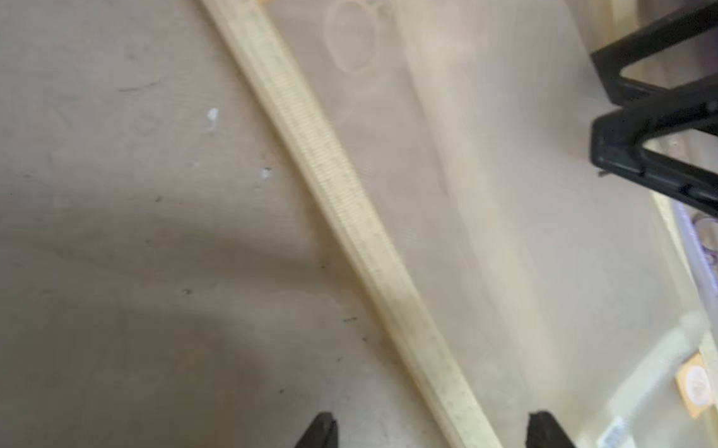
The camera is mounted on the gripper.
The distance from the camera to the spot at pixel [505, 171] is 14.9 centimeters.
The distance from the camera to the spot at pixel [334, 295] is 13.4 centimeters.
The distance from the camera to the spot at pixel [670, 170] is 11.2 centimeters.
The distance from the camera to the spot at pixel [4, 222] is 11.0 centimeters.
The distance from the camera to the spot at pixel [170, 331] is 11.8 centimeters.
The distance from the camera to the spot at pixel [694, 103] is 9.9 centimeters.
